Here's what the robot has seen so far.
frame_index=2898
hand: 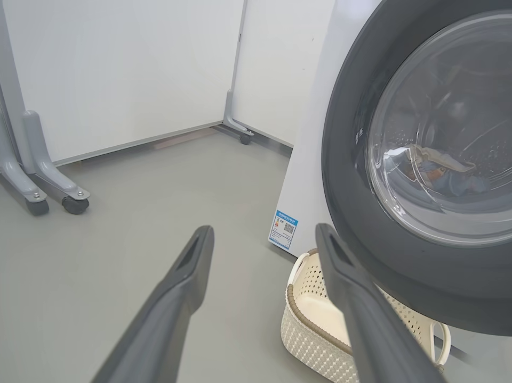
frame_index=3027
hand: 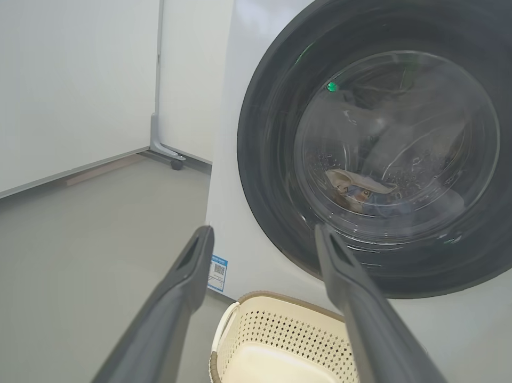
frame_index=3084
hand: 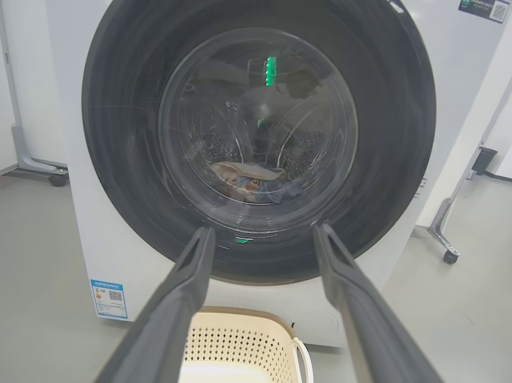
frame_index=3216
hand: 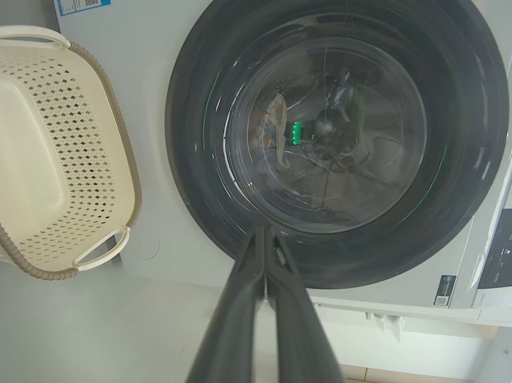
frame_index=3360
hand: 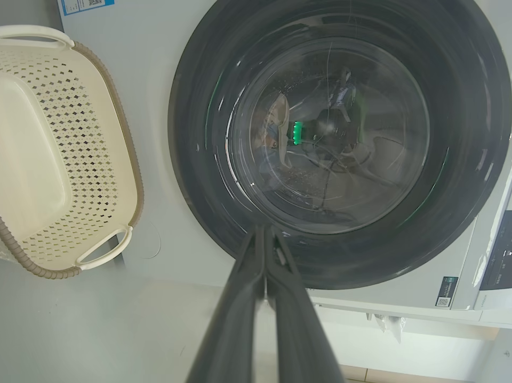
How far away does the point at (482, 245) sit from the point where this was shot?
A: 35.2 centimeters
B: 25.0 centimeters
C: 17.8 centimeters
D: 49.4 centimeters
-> A
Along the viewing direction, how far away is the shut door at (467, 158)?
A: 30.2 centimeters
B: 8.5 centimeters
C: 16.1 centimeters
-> A
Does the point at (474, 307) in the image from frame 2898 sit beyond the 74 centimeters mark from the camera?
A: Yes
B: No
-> B
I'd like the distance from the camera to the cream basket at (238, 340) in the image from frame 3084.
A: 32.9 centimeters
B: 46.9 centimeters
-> B
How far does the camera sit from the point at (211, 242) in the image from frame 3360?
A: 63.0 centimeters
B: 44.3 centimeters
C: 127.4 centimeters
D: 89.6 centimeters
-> B
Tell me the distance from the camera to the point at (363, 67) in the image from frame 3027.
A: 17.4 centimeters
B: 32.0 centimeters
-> B
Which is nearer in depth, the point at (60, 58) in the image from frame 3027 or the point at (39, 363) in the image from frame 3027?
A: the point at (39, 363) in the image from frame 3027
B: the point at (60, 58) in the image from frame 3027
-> A
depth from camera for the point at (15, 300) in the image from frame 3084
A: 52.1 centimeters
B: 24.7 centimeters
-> A
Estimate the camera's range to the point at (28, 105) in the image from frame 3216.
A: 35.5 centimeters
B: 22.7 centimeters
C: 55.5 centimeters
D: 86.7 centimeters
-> A
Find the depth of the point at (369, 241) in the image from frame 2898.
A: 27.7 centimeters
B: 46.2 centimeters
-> B
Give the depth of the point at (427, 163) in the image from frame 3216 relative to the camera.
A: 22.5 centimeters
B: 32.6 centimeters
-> B
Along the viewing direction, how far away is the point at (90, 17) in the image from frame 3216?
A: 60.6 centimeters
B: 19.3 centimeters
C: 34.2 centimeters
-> C
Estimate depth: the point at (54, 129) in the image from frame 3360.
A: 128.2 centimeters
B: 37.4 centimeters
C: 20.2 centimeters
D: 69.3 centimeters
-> B
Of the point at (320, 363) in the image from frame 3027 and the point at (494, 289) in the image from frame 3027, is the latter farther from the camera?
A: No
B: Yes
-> A
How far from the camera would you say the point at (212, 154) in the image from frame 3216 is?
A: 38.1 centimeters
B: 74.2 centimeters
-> A
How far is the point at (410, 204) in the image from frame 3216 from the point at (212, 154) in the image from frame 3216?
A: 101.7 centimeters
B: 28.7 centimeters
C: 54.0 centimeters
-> B
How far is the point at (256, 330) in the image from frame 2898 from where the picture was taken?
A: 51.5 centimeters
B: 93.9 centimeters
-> A
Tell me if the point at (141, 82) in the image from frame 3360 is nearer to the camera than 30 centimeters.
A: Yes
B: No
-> B
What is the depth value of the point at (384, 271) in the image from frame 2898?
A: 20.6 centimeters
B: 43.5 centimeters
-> B
